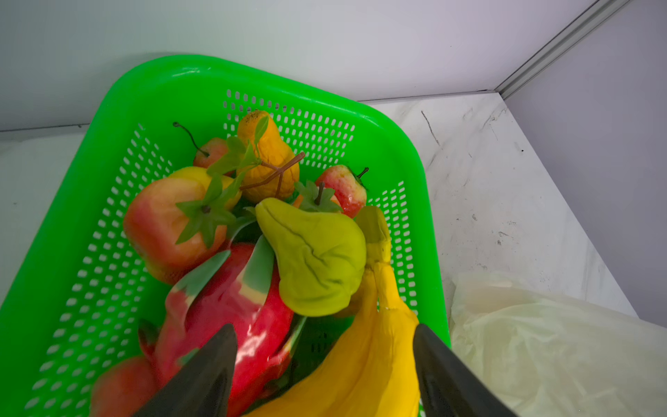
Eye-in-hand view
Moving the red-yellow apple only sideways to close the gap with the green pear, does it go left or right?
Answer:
Right
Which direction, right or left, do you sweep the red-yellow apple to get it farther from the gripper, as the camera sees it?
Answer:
Left
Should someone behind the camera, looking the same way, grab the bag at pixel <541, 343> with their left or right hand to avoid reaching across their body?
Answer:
Right
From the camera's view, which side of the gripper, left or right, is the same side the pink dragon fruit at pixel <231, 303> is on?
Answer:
Left
